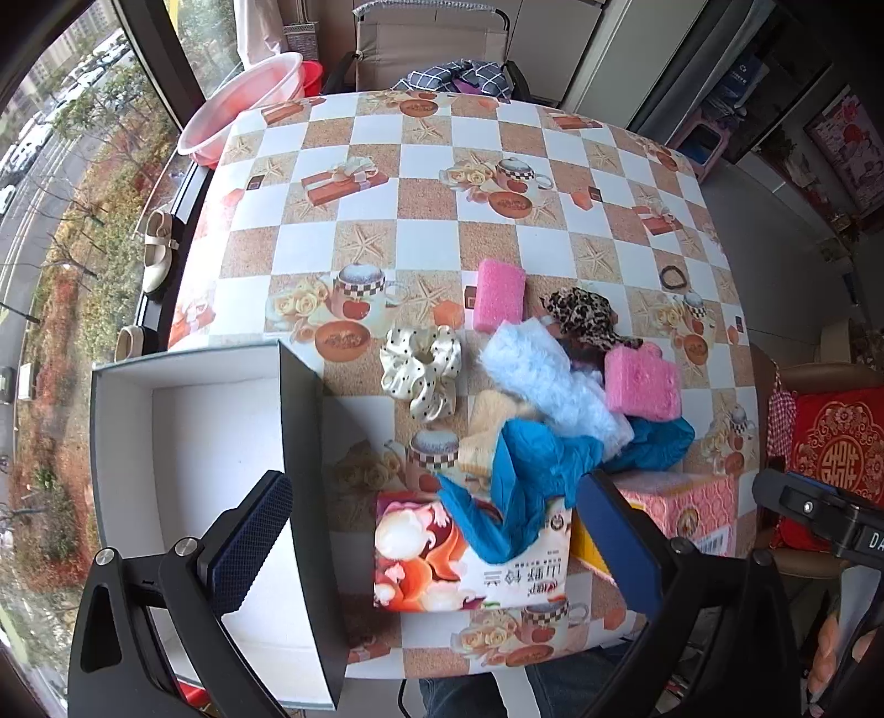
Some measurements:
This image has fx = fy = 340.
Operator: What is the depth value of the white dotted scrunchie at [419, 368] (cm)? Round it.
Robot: 25
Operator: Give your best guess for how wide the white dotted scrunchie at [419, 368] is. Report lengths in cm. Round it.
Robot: 6
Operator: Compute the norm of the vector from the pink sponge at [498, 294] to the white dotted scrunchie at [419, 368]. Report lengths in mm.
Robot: 116
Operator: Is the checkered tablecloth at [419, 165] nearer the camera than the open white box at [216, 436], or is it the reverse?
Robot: open white box
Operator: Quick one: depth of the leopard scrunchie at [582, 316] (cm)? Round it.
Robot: 29
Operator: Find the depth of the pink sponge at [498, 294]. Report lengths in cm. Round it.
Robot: 31
